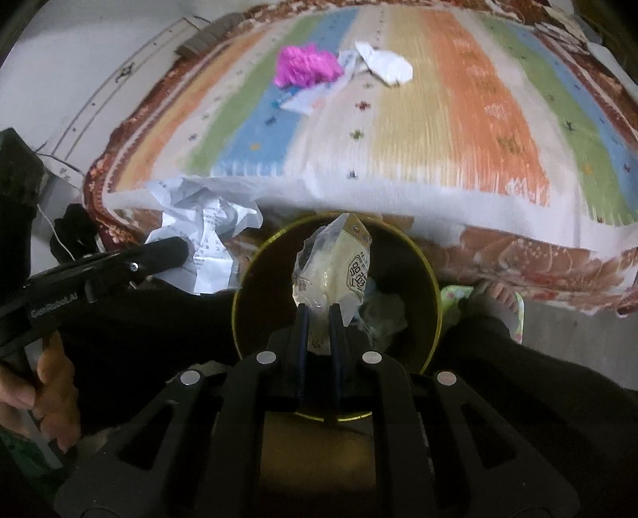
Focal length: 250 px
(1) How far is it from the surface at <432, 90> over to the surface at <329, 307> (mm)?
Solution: 335 mm
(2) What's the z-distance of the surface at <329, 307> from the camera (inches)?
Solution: 4.7 in
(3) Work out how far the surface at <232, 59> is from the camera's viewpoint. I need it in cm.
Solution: 57.5 cm
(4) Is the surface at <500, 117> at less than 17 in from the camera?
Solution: yes
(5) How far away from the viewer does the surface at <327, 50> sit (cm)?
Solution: 40.1 cm
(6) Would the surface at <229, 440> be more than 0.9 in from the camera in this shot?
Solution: yes
